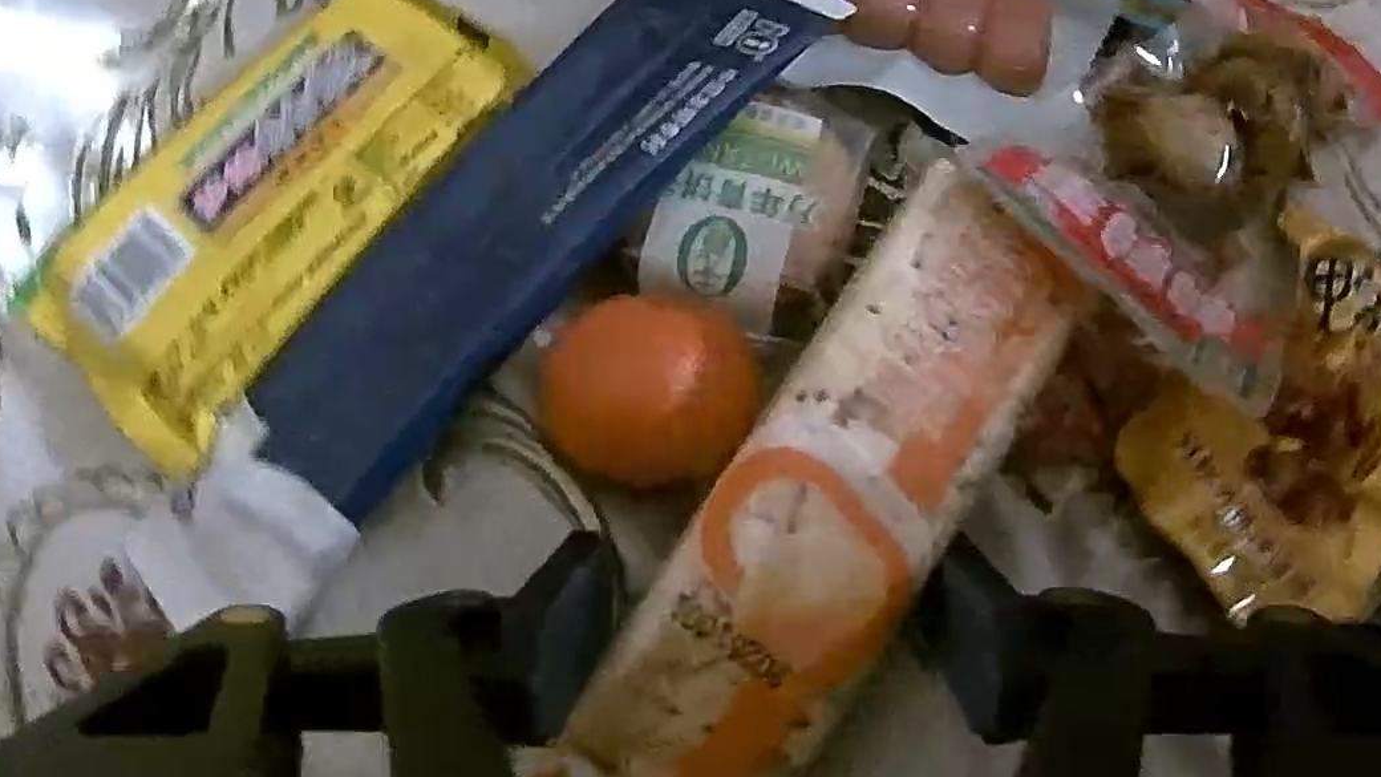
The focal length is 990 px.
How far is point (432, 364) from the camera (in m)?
0.16
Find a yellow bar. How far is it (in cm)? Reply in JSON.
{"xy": [268, 222], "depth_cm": 16.8}
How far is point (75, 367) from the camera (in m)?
0.16
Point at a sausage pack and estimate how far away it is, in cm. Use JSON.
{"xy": [930, 9], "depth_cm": 21.0}
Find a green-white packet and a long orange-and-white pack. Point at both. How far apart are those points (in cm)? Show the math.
Green-white packet: at (744, 222), depth ≈ 17.9 cm
Long orange-and-white pack: at (866, 405), depth ≈ 14.4 cm
Difference across the image ≈ 3.6 cm
Depth difference = 17.9 - 14.4 = 3.5 cm
Total distance = √(difference across the image² + depth difference²) = √(3.6² + 3.5²) = 5.0 cm
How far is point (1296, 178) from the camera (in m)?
0.20
